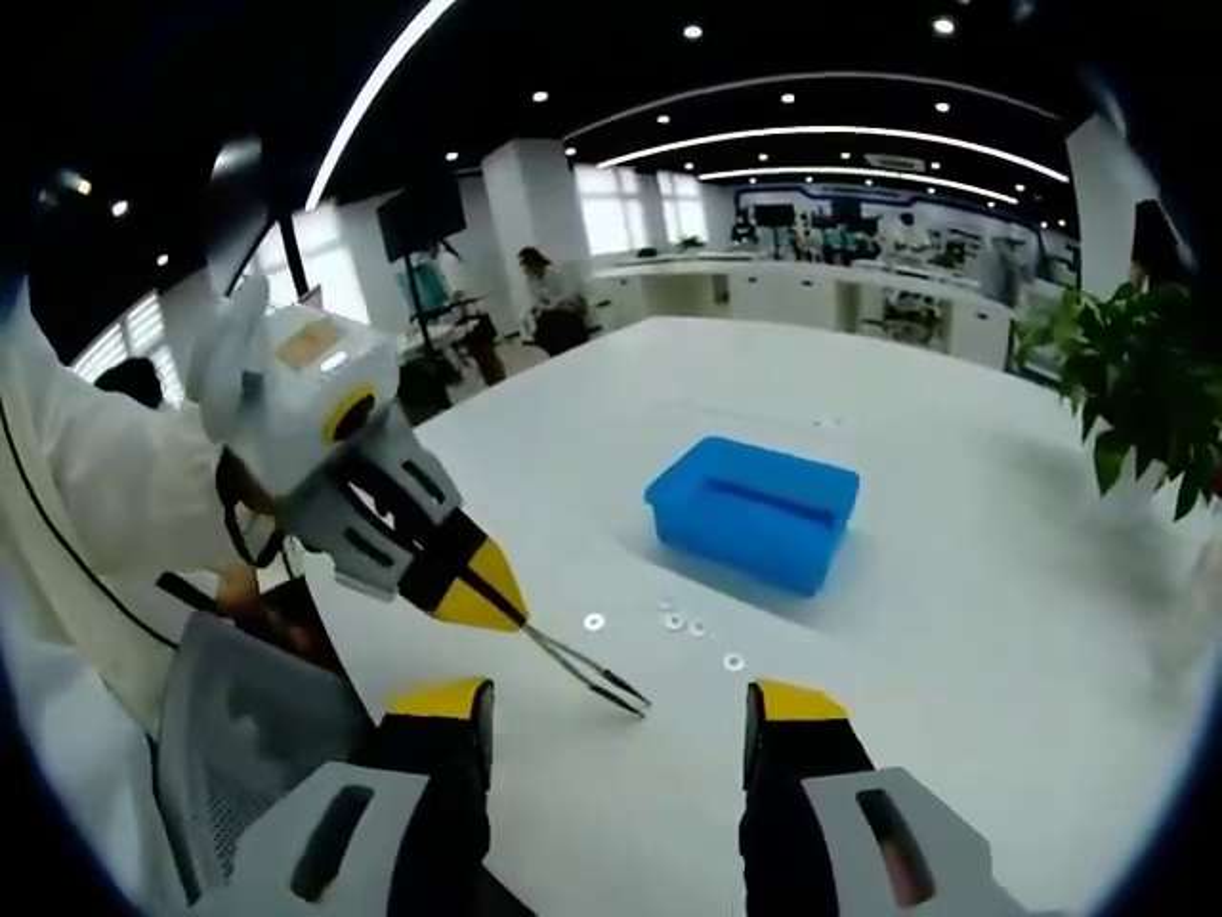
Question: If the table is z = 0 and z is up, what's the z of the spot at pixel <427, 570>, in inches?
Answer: 5.5

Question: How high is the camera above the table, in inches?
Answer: 9.9

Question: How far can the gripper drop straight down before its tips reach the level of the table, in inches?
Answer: 5.2

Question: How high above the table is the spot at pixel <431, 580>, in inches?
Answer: 5.3

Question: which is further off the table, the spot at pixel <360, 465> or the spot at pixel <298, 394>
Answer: spot at pixel <298, 394>

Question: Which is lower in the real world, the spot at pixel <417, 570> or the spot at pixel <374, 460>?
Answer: spot at pixel <417, 570>

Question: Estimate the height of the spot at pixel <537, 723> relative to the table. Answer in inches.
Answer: 0.0

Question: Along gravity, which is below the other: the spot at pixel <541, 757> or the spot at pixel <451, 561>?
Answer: spot at pixel <541, 757>

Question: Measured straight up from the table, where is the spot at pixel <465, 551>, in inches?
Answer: 5.3

